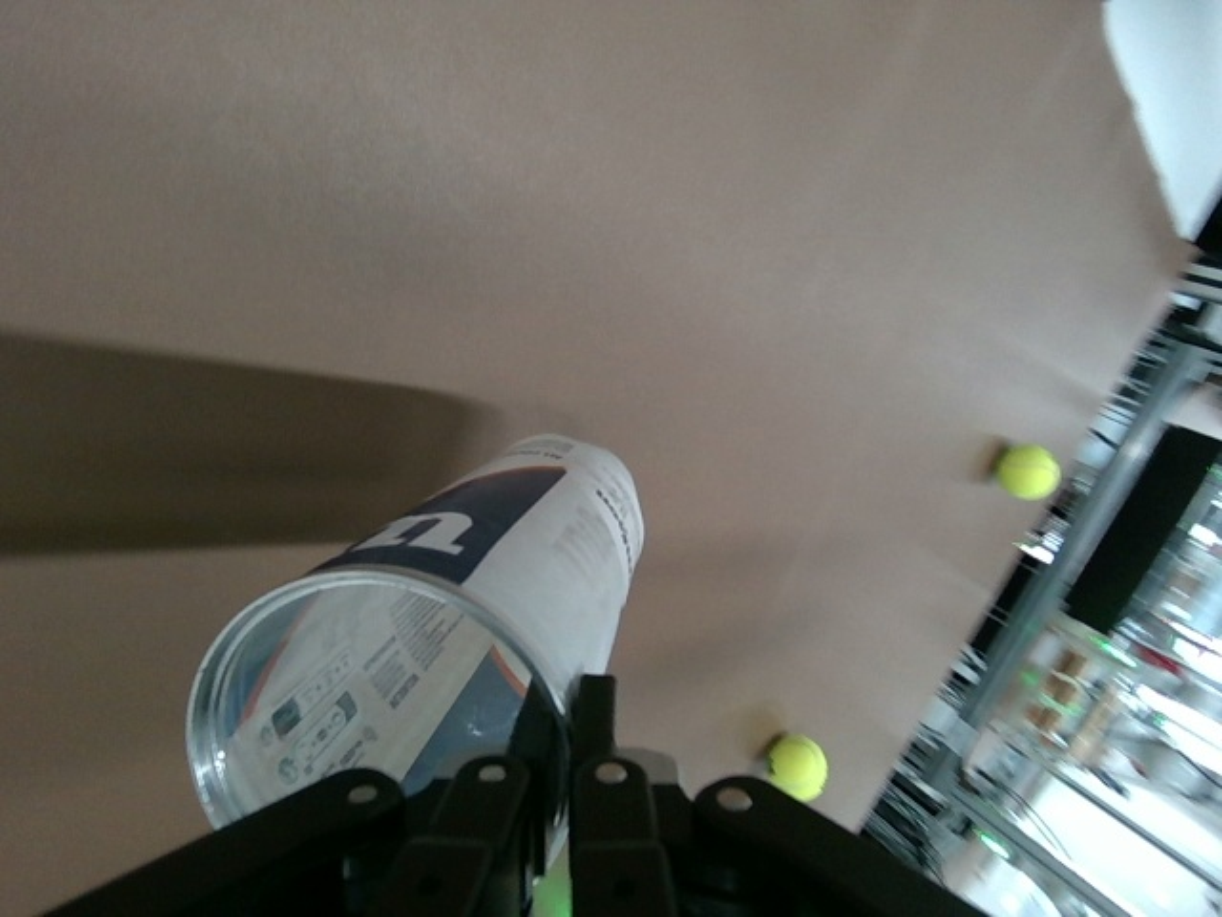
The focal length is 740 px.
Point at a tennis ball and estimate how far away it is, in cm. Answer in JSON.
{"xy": [795, 759], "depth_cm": 81.0}
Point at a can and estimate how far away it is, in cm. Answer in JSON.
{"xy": [401, 660], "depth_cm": 20.5}
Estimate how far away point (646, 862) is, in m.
0.09
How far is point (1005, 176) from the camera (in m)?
0.59
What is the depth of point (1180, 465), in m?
1.57
